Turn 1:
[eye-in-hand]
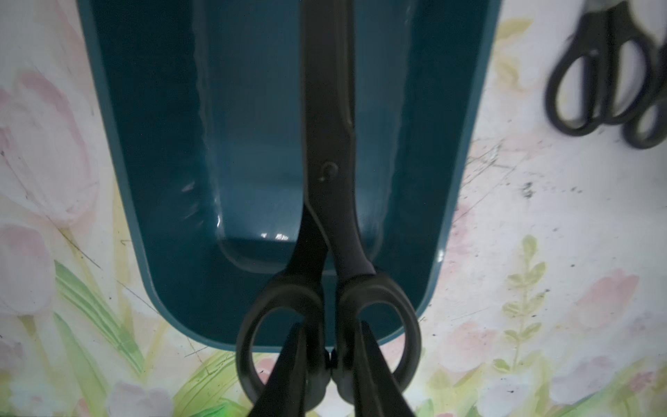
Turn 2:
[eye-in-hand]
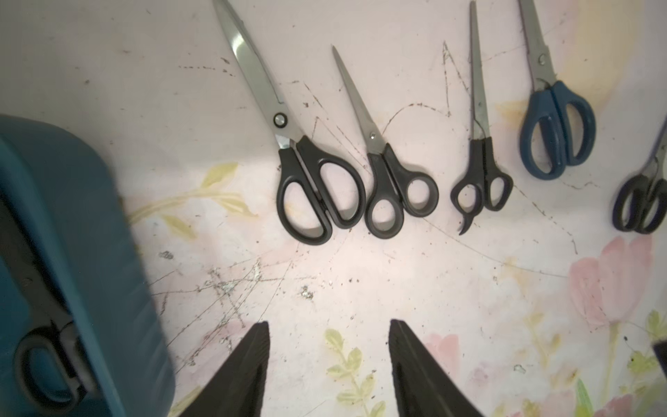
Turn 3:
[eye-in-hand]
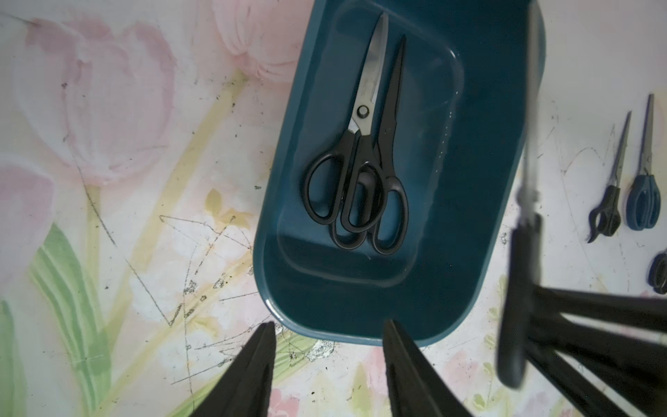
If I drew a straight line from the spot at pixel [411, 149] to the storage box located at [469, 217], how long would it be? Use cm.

7.6cm

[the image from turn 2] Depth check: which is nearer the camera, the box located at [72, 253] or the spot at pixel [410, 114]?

the box located at [72, 253]

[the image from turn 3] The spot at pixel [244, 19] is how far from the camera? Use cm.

17.6cm

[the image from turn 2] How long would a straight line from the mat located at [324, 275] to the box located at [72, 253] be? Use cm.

14.8cm

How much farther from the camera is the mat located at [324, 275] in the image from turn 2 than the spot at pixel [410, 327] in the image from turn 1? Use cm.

10.0cm

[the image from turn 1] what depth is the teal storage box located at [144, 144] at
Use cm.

12.2cm

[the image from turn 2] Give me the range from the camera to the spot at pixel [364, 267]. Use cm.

19.7cm

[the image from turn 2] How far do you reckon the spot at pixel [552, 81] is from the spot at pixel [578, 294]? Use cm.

19.6cm

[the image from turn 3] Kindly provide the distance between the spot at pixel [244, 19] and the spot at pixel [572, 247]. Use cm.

42.8cm

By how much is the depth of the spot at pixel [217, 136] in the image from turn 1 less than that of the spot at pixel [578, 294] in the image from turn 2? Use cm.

6.2cm

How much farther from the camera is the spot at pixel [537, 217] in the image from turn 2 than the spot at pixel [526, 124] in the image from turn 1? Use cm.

3.5cm

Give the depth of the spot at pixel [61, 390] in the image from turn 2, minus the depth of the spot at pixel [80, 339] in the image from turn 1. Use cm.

-4.5cm

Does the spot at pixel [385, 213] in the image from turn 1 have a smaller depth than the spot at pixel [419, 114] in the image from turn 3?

yes

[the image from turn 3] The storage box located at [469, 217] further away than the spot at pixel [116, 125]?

yes

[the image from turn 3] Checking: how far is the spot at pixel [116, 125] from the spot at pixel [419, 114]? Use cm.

24.2cm

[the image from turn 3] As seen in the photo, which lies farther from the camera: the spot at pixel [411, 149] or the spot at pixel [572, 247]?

the spot at pixel [572, 247]

